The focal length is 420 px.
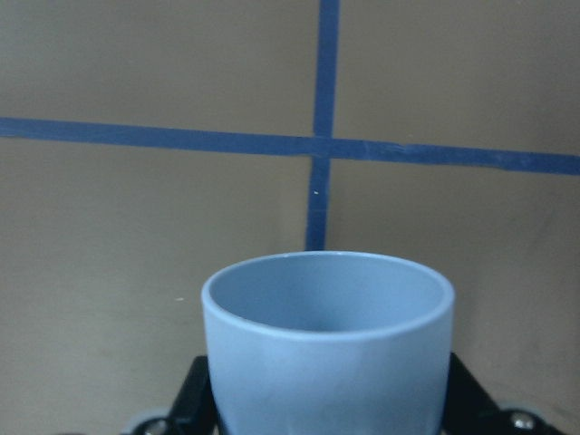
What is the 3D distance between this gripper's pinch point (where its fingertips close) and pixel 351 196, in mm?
87

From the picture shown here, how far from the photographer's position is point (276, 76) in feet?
0.688

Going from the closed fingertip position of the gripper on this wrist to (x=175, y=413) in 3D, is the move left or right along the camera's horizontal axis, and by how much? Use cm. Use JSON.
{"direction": "left", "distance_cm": 4.3}

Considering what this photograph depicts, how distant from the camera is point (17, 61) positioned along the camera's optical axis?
210 mm

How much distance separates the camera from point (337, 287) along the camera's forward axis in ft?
0.684

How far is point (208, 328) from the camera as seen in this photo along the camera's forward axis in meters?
0.158

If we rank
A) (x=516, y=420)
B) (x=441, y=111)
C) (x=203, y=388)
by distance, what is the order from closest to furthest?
(x=516, y=420)
(x=203, y=388)
(x=441, y=111)

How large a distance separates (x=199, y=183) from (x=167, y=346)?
0.275 ft

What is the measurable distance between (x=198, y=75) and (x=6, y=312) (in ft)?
0.505

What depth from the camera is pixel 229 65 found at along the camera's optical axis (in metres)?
0.210

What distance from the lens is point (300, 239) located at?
0.211 meters

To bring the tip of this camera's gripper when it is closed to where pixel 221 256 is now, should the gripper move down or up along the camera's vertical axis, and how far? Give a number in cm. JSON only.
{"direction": "up", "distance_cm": 3.9}

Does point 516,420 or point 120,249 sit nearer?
point 516,420

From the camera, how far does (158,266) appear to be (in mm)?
211

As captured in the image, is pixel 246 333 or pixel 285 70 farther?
pixel 285 70

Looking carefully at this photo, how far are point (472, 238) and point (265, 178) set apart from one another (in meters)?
0.108

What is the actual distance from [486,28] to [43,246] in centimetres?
24.7

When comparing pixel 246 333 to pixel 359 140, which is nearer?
pixel 246 333

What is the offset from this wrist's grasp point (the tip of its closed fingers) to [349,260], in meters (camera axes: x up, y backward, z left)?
(0.036, -0.060, -0.018)

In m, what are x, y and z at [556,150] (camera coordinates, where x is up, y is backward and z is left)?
(0.034, -0.210, -0.133)

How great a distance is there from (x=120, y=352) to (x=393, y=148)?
0.172m

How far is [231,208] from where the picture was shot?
0.692 ft

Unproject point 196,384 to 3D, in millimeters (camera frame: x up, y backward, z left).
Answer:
(-51, -128, 29)

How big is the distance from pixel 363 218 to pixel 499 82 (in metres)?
0.096

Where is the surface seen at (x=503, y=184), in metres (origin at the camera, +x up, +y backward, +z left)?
(0.017, -0.210, -0.106)

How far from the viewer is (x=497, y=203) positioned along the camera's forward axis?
0.210 meters

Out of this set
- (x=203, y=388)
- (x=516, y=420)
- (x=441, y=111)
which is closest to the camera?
(x=516, y=420)
